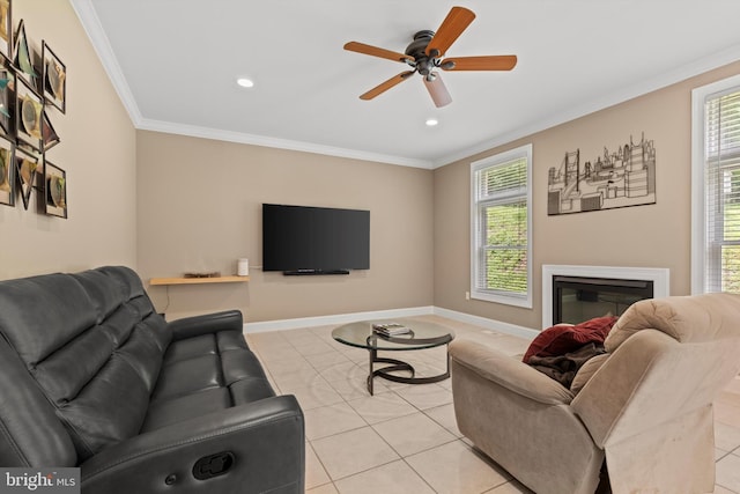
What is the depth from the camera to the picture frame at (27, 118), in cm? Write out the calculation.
Edges: (15, 77), (40, 150)
Physical size across the line of sight ~ 35.6 cm
Size in the image = sqrt((40 - 15)**2 + (150 - 77)**2) = 77 px
Focal length ~ 340 px
Distance = focal length * physical size / size in the image = 340 * 35.6 / 77 = 157.2 cm
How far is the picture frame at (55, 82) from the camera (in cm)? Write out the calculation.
Edges: (42, 41), (64, 113)
Physical size across the line of sight ~ 41.1 cm
Size in the image = sqrt((64 - 42)**2 + (113 - 41)**2) = 75 px
Distance = focal length * physical size / size in the image = 340 * 41.1 / 75 = 186.3 cm
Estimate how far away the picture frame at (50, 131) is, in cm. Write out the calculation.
Edges: (45, 110), (46, 150)
Physical size across the line of sight ~ 20.6 cm
Size in the image = sqrt((46 - 45)**2 + (150 - 110)**2) = 40 px
Distance = focal length * physical size / size in the image = 340 * 20.6 / 40 = 175.1 cm
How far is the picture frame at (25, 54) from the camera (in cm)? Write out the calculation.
Edges: (18, 23), (37, 87)
Physical size across the line of sight ~ 30.2 cm
Size in the image = sqrt((37 - 18)**2 + (87 - 23)**2) = 67 px
Distance = focal length * physical size / size in the image = 340 * 30.2 / 67 = 153.3 cm
